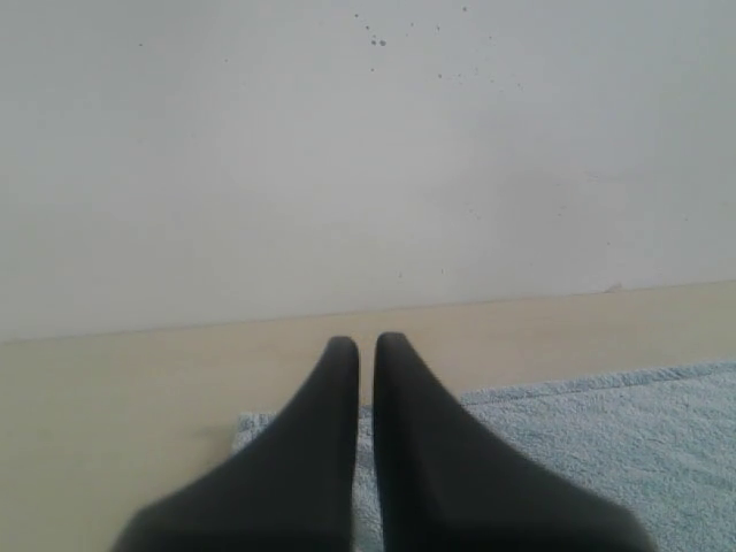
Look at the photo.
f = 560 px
**Check whether the distance from the camera to the surface at 90,473 is below 81 centimetres.
A. No B. Yes**
B

**Calculate the distance from the surface at 207,254 to the surface at 478,303.
A. 33.5 centimetres B. 49.1 centimetres C. 72.0 centimetres**
A

**Is the surface at 706,222 less than 110 centimetres away from where the picture was taken?
A. Yes B. No**
A

